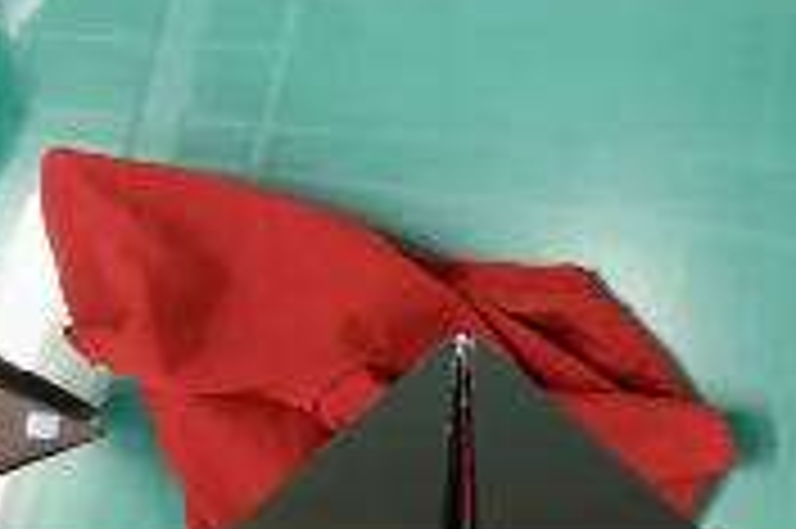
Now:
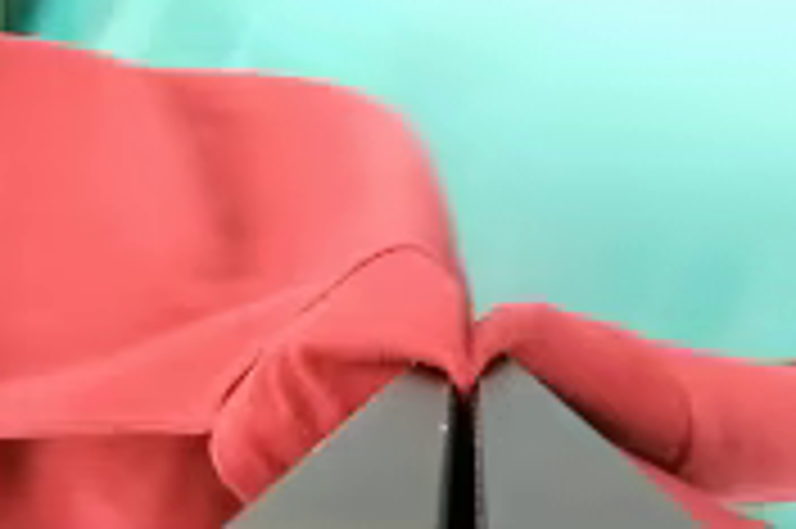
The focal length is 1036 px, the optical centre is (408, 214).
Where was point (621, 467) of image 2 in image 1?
on the gripper
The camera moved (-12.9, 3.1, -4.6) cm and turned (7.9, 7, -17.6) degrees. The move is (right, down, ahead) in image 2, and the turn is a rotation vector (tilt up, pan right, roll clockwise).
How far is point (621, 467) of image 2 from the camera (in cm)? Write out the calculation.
Same point in image 1: it moves with the camera, so can't triangulate
Depth ≈ 12.1 cm
